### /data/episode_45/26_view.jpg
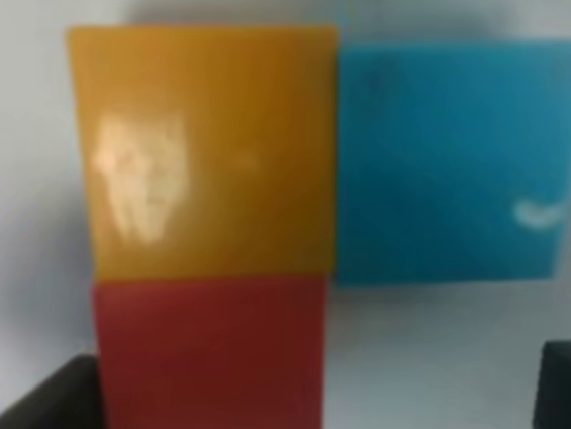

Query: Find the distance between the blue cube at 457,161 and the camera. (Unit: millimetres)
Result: 103
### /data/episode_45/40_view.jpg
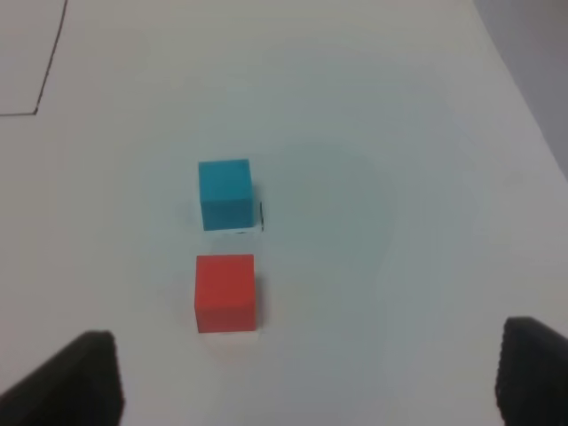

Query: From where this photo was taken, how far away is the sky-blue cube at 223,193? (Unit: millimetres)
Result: 402
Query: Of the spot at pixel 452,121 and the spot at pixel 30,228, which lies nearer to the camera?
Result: spot at pixel 30,228
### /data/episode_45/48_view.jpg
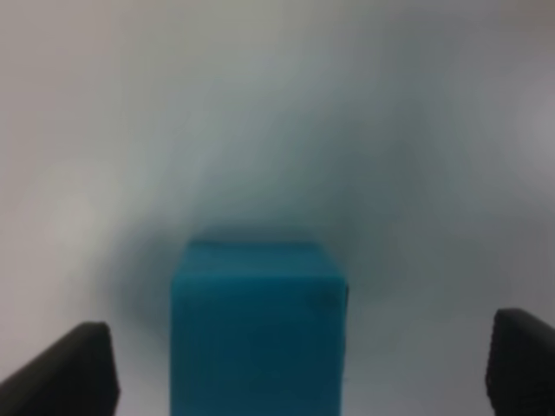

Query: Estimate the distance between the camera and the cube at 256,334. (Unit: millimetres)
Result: 114
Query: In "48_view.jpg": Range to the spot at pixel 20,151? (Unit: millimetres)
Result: 141
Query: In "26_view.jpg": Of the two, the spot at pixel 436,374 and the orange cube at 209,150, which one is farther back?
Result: spot at pixel 436,374
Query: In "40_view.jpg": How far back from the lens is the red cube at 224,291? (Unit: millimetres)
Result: 347
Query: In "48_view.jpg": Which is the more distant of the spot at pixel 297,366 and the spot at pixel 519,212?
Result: spot at pixel 519,212
